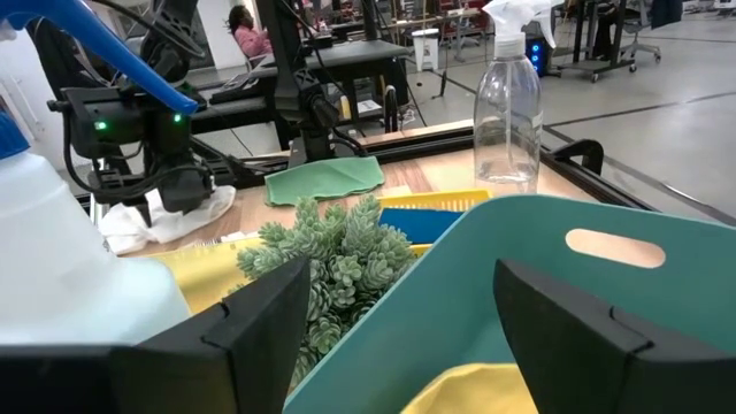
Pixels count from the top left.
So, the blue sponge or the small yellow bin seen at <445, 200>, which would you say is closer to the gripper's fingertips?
the blue sponge
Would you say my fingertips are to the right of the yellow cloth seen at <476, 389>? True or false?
false
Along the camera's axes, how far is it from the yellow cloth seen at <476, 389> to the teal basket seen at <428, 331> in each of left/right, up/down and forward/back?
2.3 centimetres to the left; 2.3 centimetres up; 3.2 centimetres forward
